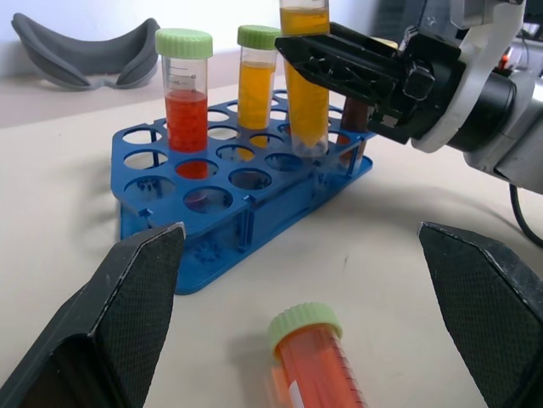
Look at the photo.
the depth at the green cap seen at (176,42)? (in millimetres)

~191 millimetres

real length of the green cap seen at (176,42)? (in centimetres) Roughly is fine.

~3 centimetres

